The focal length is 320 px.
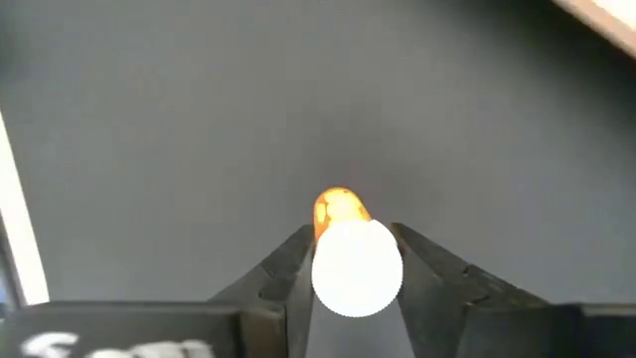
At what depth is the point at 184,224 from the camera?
7.59 inches

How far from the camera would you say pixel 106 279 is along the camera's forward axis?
20.7 cm

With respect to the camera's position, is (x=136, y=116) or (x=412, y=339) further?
(x=136, y=116)

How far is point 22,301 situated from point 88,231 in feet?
0.247

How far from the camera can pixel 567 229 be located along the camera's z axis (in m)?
0.162

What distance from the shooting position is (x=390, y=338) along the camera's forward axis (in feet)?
0.606

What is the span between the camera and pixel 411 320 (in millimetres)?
84

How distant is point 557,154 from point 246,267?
17.7 centimetres

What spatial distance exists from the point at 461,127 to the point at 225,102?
12.6 cm

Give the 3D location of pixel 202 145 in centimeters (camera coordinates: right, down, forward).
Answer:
(-6.8, -2.0, 18.3)

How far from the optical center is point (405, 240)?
89 millimetres

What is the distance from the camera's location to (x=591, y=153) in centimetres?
15.5

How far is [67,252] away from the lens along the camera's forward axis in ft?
0.684

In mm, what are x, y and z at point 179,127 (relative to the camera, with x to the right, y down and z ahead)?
(-81, -30, 184)

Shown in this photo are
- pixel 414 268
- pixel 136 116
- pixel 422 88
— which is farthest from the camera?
pixel 136 116

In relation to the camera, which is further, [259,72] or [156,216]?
[156,216]

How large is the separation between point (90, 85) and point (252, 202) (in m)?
0.119

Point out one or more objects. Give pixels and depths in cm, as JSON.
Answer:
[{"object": "white cap", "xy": [358, 268], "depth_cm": 8.7}]
